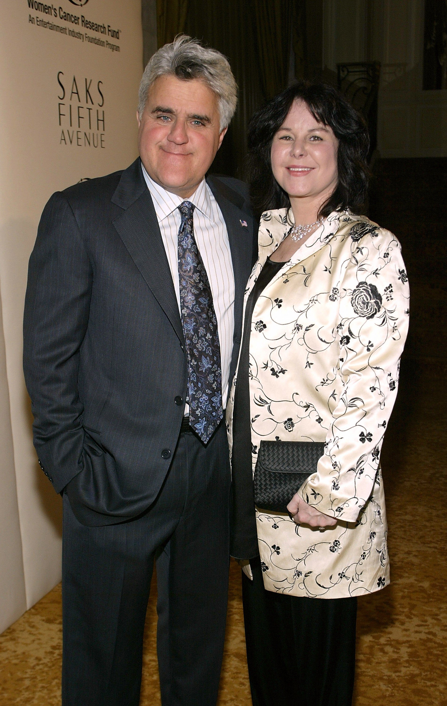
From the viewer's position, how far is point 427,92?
10688 mm

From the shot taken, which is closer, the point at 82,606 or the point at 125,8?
the point at 82,606

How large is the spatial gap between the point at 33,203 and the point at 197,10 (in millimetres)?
3514

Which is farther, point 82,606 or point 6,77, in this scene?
point 6,77

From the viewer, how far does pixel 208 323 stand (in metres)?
1.76

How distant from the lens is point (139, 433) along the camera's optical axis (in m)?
1.73

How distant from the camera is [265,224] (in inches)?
76.2

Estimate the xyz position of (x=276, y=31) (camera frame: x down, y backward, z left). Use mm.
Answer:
(-3162, -6703, -524)

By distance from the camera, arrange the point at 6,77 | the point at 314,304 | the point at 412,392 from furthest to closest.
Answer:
the point at 412,392 > the point at 6,77 > the point at 314,304

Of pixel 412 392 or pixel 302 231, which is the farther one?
pixel 412 392

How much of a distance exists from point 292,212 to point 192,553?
100cm

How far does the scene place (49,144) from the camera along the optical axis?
2.72 metres

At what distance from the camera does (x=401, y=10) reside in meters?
10.4

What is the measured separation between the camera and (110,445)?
5.70 feet

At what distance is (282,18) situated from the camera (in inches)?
274

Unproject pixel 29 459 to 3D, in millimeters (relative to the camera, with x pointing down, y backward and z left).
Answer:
(437, -2803, 797)

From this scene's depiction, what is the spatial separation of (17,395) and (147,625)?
109cm

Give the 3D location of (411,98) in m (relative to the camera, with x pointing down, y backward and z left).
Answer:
(-4.04, -10.80, -2.99)

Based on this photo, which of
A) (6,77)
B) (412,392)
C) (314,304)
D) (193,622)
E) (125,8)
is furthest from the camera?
(412,392)

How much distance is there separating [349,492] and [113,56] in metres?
2.34

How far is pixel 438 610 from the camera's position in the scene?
291 centimetres

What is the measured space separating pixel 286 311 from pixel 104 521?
719 millimetres

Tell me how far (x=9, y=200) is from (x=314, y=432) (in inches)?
60.2
